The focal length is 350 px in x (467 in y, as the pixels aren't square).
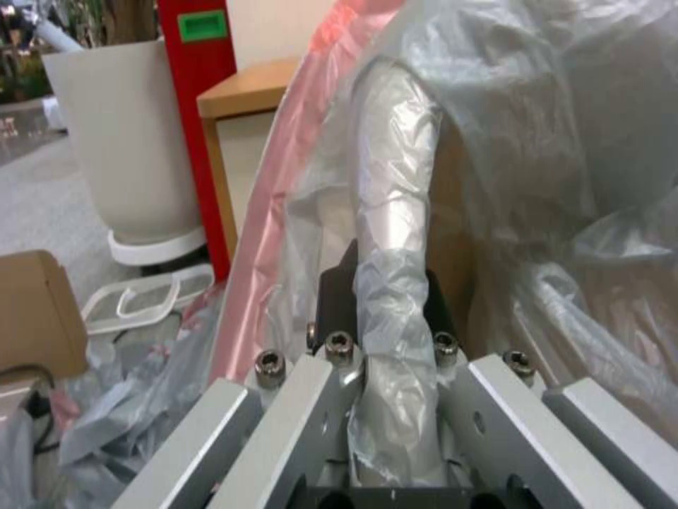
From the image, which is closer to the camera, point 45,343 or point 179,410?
point 179,410

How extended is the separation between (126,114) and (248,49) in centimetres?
38.5

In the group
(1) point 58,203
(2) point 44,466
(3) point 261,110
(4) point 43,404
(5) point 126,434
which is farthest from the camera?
(1) point 58,203

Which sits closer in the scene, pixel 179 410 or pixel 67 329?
pixel 179 410

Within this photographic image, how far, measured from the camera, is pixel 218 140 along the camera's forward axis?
0.32 metres

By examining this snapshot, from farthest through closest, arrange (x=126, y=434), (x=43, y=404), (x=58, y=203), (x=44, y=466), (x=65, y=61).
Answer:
1. (x=58, y=203)
2. (x=65, y=61)
3. (x=43, y=404)
4. (x=44, y=466)
5. (x=126, y=434)

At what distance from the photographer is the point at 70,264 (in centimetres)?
112.0

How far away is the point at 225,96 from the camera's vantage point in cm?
29.6

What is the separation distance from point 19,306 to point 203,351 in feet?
1.61

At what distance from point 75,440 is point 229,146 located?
35.8 centimetres

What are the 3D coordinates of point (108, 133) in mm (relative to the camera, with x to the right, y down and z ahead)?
(-546, -214, 808)

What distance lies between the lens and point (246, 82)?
1.185 ft

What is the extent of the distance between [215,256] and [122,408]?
1.570 ft

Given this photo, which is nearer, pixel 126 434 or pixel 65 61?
pixel 126 434

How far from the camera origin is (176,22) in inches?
27.82

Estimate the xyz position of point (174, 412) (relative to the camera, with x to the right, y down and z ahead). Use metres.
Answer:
(-0.203, 0.146, 0.420)

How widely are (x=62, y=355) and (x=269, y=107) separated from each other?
716 mm

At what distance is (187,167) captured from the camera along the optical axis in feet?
2.93

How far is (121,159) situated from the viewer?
830mm

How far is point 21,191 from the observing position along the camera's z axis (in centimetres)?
178.3

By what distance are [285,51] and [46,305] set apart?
0.61 meters

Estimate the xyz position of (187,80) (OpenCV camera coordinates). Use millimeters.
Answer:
(-327, -280, 739)

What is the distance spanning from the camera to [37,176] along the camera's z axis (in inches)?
77.14
